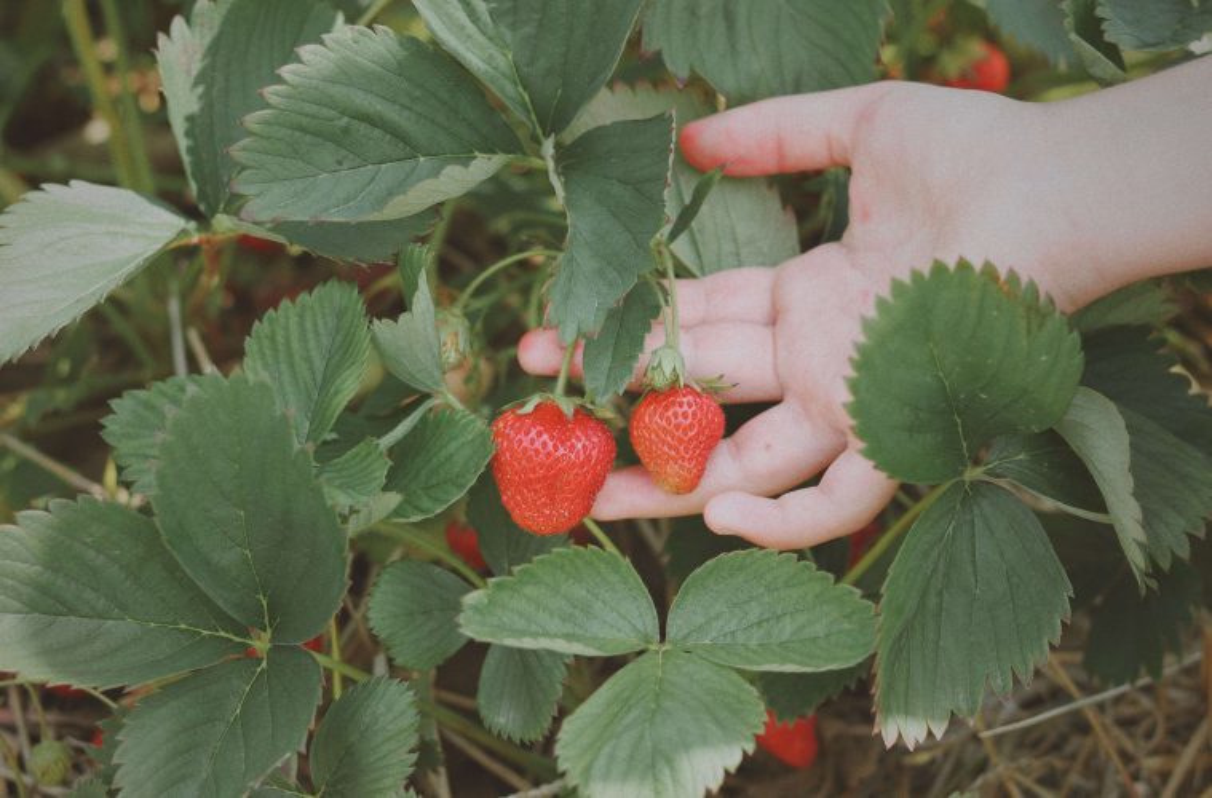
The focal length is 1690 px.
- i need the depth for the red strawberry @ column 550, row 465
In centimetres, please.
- I'd estimate 40.7 cm.
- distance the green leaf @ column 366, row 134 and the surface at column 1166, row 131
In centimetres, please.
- About 19.6 cm apart.
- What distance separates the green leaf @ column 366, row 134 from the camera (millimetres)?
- That's 418 mm.
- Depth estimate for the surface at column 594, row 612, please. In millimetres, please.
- Close to 390 mm.
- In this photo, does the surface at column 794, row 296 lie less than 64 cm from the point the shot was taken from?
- Yes.
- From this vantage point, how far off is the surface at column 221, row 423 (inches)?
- I'd estimate 14.7 in.
